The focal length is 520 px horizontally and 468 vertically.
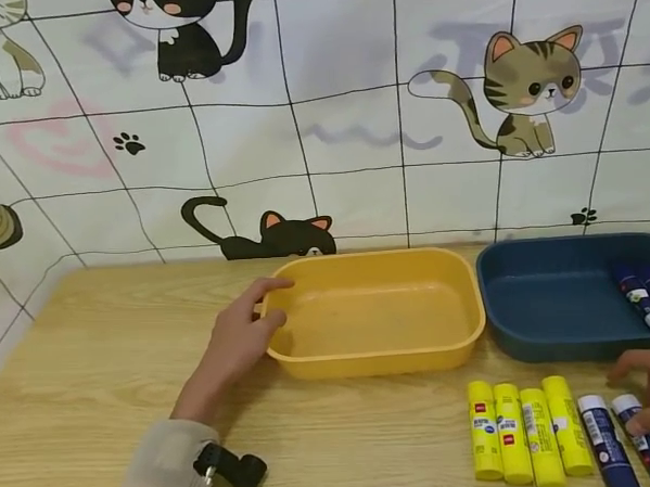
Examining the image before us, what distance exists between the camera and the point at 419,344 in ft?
1.943

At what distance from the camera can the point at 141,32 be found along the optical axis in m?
0.518

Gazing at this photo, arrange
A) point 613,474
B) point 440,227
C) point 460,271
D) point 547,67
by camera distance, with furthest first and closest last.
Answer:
point 440,227, point 460,271, point 547,67, point 613,474

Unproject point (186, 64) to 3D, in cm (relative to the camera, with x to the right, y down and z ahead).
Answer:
(-14.5, -20.9, 54.2)

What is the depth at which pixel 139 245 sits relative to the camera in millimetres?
745

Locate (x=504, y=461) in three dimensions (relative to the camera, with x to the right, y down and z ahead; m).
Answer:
(0.160, 0.214, 0.461)

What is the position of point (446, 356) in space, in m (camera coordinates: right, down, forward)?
(0.125, 0.128, 0.529)

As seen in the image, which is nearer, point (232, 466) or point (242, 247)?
point (232, 466)

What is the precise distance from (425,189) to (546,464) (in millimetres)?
362

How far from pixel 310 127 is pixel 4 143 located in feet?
1.153

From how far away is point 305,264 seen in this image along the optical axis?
26.27 inches

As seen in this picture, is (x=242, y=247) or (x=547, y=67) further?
(x=242, y=247)

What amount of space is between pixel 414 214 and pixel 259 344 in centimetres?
28.5

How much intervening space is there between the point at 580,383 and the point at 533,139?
1.004 ft

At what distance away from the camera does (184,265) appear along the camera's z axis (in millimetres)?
765

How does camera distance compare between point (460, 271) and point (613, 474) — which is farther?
point (460, 271)

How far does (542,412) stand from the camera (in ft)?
1.596

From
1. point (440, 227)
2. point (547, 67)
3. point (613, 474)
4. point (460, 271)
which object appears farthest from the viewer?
point (440, 227)

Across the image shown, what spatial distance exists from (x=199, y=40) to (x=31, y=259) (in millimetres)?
403

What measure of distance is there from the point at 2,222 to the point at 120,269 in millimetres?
166

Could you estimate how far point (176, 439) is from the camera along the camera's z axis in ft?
1.546

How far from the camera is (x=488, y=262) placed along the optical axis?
2.044 ft

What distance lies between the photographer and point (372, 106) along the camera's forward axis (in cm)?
57.2
